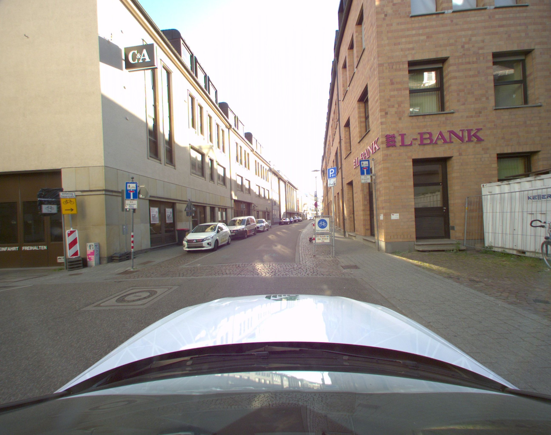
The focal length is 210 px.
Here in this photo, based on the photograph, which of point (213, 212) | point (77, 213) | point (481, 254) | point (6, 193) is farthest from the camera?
point (213, 212)

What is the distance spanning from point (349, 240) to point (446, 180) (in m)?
5.40

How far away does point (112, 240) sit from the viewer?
880 cm

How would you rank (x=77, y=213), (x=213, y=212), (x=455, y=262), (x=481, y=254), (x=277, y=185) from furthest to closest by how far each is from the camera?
1. (x=277, y=185)
2. (x=213, y=212)
3. (x=77, y=213)
4. (x=481, y=254)
5. (x=455, y=262)

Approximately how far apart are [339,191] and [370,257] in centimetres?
1126

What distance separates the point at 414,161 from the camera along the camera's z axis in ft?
27.1

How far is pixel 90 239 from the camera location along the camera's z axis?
8502 millimetres

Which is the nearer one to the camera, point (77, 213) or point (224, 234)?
point (77, 213)

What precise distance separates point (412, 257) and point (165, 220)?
12572mm

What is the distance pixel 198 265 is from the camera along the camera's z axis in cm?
744

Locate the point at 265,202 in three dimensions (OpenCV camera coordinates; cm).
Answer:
(-264, -251, 3856)

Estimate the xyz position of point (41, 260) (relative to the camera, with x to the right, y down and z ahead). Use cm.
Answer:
(-1042, 190, 905)

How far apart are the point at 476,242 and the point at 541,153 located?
397 centimetres

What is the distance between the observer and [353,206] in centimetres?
1355

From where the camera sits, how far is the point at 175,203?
13.4 meters

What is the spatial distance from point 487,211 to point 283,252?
24.4 feet

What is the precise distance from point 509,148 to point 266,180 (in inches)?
1361

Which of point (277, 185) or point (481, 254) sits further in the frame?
point (277, 185)

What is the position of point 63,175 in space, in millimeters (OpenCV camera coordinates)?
(-8690, -1610, 8295)

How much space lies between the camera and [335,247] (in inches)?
411

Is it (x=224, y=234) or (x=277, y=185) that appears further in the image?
(x=277, y=185)

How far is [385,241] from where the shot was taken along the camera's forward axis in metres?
8.00

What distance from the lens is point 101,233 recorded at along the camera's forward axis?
848 cm
